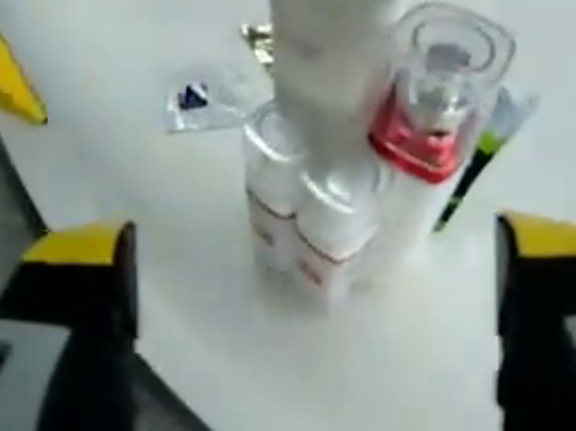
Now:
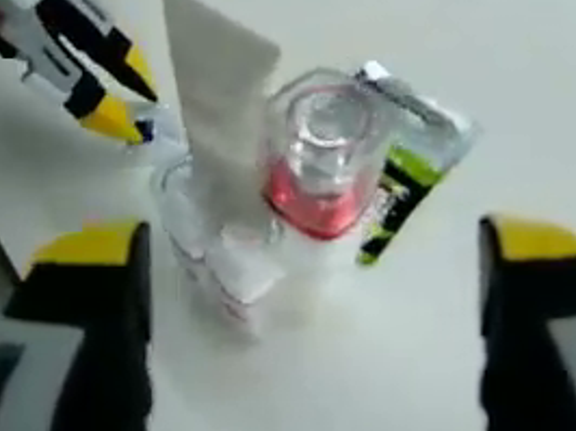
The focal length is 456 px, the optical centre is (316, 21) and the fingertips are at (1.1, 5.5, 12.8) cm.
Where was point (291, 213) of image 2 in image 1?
[401, 152]
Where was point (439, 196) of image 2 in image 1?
[496, 168]
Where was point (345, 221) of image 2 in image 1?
[451, 164]
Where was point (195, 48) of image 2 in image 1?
out of view
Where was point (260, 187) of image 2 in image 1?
[366, 127]
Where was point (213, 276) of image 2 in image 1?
[299, 233]
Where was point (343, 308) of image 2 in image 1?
[414, 277]
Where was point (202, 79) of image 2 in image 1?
[307, 10]
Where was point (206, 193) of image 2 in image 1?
[301, 140]
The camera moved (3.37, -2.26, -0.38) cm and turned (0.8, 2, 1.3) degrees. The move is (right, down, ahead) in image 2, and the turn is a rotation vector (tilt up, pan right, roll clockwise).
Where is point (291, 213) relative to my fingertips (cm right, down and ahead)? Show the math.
In image 1: (401, 152)
Lens distortion: noticeable, but triangulation still works here
Without the rotation = (401, 152) rotated by (-0.8, -2, -1.3) degrees = (388, 156)
Parallax in x = 388 - 291 = 97 px
Pixels from centre = 388 - 316 = 72 px
Depth = (focal length * move right - pixels from centre * move ahead) / parallax = (456 * 3.37 - 72 * (-0.38)) / 97 = (1536.72 - (-27.36)) / 97 = 1564.08 / 97 = 16.1 cm
Right of the camera ≈ -1.0 cm
Down from the camera ≈ 7.3 cm
From the fingertips = (right, down, depth) - fingertips = (-1.0, 7.3, 16.1) - (1.1, 5.5, 12.8) = (-2.1, 1.8, 3.3) cm
Would closing now pinch that exact spot? no
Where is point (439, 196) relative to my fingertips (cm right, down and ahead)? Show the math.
In image 1: (496, 168)
Lens distortion: too large to triangulate
Depth by eye ≈ 29.5 cm
Right of the camera ≈ 8.7 cm
Down from the camera ≈ 12.3 cm
From the fingertips = (right, down, depth) - fingertips = (8.7, 12.3, 29.5) - (1.1, 5.5, 12.8) = (7.6, 6.8, 16.7) cm
Would closing now pinch that exact spot? no
